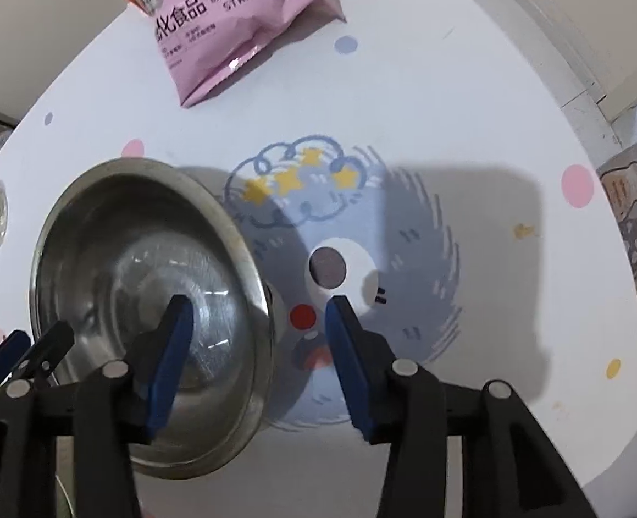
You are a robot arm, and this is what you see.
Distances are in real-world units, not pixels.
<question>What's the as-the-crow-flies distance from pixel column 118, row 122 to pixel column 306, row 75?</question>
<answer>Around 15.6 cm, point to point.</answer>
<question>From the camera, how far is pixel column 175, row 112?</question>
<answer>I'd say 20.5 cm.</answer>
<question>Estimate the distance between the camera and pixel column 355, row 287.</question>
<answer>17.9 cm from the camera.</answer>
<question>For the log: distance between pixel column 175, row 112 and pixel column 298, row 207?</question>
<answer>Estimated: 11.6 cm.</answer>
<question>Say the depth of pixel column 298, row 207.</question>
<answer>The depth is 18.6 cm.</answer>
<question>Estimate depth: pixel column 306, row 75.</question>
<answer>About 18.4 cm.</answer>
